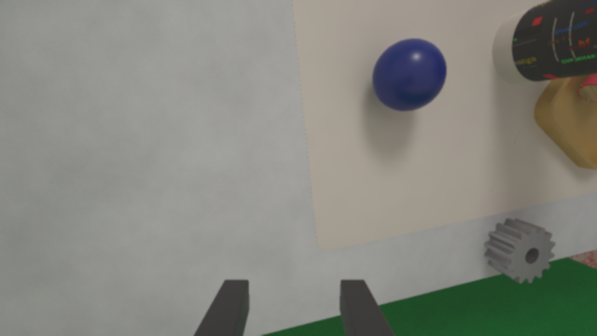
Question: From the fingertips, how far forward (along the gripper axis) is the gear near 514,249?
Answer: 114 mm

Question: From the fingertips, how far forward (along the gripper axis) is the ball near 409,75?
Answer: 73 mm

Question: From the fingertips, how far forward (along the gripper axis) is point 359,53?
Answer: 109 mm

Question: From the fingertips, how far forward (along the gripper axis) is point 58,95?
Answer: 73 mm

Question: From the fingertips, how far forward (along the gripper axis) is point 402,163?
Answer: 116 mm

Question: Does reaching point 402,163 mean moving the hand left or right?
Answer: right

